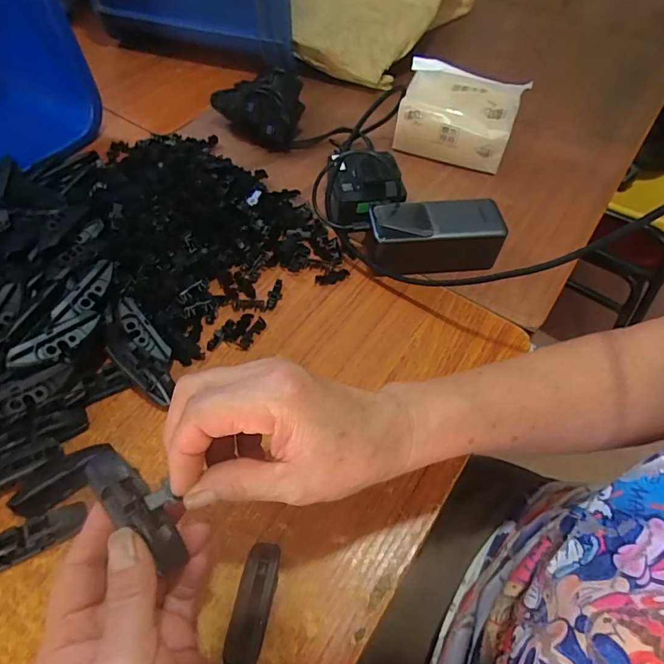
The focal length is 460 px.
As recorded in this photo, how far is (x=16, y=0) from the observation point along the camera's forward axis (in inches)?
19.75

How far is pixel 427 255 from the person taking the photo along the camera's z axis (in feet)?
1.459

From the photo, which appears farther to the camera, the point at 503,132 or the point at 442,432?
the point at 503,132

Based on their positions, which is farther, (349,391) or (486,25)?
(486,25)

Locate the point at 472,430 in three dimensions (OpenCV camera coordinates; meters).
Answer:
(0.080, 0.056, 0.260)

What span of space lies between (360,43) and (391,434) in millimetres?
589

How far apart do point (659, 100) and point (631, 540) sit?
27.58 inches

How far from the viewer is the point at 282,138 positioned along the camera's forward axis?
22.30 inches

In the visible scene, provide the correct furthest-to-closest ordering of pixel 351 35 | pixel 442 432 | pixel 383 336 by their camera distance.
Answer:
pixel 351 35, pixel 383 336, pixel 442 432

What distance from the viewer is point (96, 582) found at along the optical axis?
0.235 m

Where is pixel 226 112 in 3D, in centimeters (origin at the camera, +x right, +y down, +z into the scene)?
(-13.4, -28.0, 58.2)

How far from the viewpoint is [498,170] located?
55.1 centimetres

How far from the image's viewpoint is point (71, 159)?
1.745 ft

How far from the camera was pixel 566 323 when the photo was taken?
975 millimetres

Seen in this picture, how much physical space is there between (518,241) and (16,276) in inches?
18.98

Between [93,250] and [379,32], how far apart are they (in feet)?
1.605

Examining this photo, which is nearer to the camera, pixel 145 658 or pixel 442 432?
pixel 145 658

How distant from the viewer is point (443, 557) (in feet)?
1.355

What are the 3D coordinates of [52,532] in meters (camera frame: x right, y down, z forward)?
(-0.193, 0.139, 0.321)

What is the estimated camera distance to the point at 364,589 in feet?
1.030

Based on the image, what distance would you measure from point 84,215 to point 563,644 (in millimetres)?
493

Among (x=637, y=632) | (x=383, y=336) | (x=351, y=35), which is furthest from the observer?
(x=351, y=35)

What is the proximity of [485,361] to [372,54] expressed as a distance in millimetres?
473
